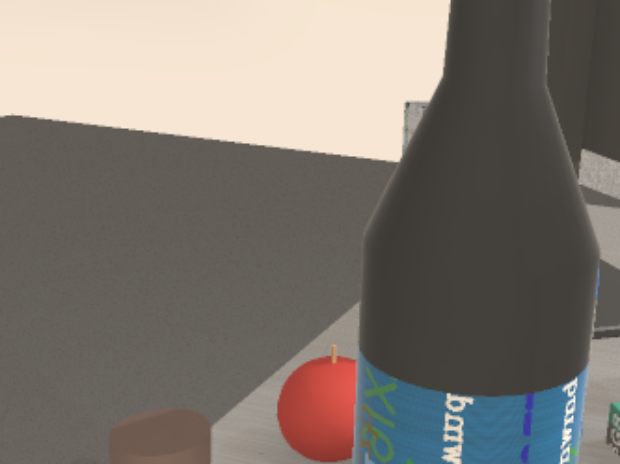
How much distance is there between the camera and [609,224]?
999mm

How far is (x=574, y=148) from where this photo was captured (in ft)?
2.26

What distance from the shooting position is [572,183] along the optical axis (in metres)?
0.24

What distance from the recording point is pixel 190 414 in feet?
0.95

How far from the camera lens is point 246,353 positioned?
2.46 m
